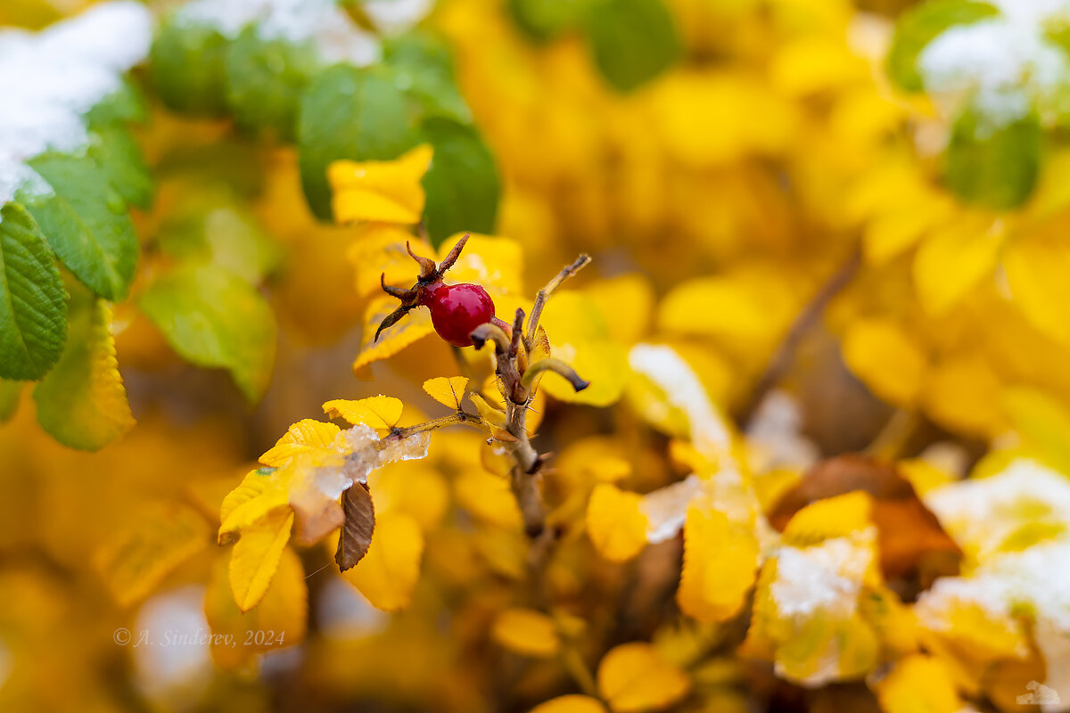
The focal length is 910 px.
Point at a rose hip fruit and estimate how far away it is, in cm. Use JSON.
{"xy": [456, 310], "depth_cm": 19.0}
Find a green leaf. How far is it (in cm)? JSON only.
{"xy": [85, 381], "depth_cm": 22.3}
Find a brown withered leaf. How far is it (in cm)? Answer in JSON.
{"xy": [889, 514], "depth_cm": 24.9}
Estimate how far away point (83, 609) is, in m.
0.368
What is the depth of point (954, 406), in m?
0.322
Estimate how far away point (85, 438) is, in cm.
22.0
